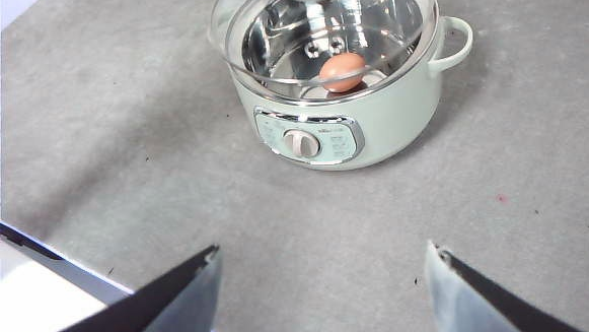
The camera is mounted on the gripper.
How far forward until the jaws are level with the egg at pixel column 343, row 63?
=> About 43.1 centimetres
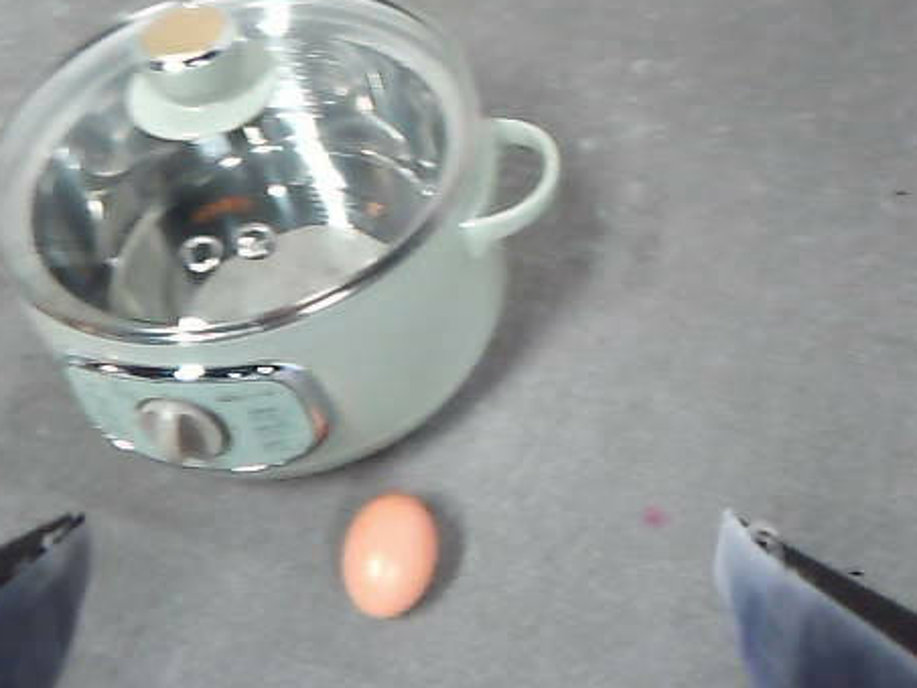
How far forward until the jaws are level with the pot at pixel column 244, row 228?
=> About 41.0 centimetres
